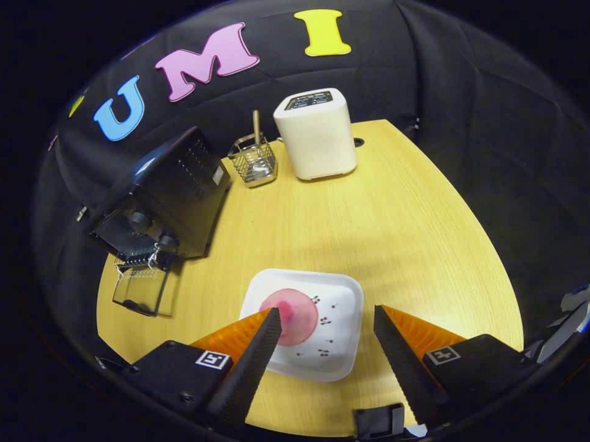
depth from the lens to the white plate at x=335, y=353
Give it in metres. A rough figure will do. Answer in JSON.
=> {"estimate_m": 0.18}
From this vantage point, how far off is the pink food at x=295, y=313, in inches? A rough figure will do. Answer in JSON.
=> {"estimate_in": 9}
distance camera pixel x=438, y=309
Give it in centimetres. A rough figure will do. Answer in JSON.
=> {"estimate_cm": 17}
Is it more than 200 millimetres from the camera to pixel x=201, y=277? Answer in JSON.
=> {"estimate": true}
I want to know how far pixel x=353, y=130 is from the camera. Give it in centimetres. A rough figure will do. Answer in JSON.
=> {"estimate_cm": 49}
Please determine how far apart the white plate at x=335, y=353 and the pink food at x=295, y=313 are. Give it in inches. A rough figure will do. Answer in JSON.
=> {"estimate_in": 3}
